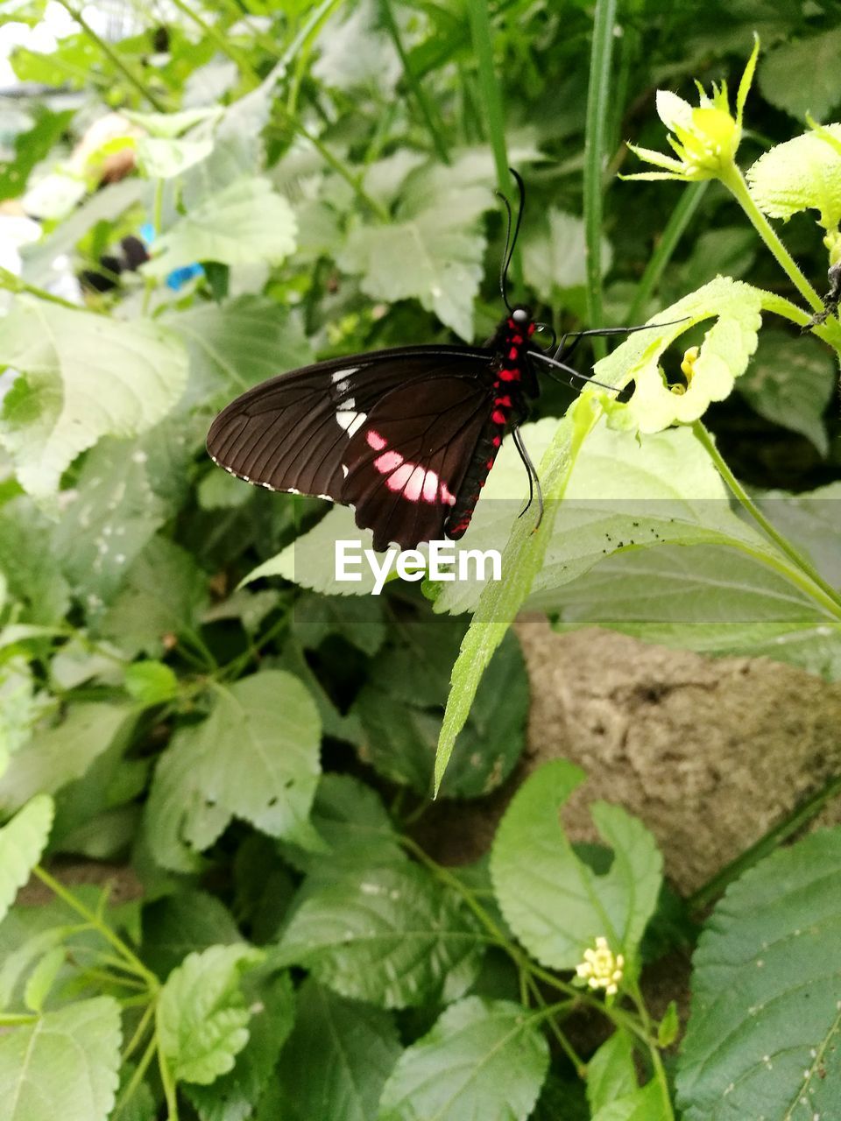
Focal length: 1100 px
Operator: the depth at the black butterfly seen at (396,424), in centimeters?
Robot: 15.4 cm.
